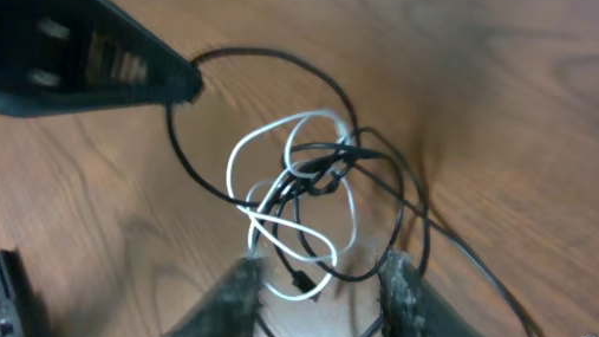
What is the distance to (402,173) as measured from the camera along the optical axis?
403 millimetres

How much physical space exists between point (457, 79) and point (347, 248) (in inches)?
8.75

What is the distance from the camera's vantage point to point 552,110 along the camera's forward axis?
36.4 cm

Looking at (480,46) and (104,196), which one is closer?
(480,46)

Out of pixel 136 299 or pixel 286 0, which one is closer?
pixel 136 299

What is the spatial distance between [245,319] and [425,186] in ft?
1.079

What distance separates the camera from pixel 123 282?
501 mm

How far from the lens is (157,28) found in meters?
0.704

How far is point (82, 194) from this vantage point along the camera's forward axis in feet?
1.975

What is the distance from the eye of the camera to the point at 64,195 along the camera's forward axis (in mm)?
618

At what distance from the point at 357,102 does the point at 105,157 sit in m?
0.412

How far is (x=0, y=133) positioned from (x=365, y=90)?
2.471 feet

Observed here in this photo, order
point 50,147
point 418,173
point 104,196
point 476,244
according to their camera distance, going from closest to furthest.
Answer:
1. point 476,244
2. point 418,173
3. point 104,196
4. point 50,147

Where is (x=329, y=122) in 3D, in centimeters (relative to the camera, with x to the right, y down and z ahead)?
(3.7, -5.6, 46.6)

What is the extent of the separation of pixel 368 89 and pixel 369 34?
85 mm

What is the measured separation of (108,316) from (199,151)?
0.768 feet

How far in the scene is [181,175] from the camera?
532mm

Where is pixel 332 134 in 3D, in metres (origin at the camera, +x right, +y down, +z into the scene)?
(0.040, -0.041, 0.457)

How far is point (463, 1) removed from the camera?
0.454m

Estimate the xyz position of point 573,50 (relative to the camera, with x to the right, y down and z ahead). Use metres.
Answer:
(0.282, -0.121, 0.377)

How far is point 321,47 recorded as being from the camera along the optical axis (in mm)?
519

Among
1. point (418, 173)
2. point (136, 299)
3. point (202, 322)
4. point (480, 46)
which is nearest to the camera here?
point (202, 322)

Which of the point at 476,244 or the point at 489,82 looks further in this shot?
the point at 489,82
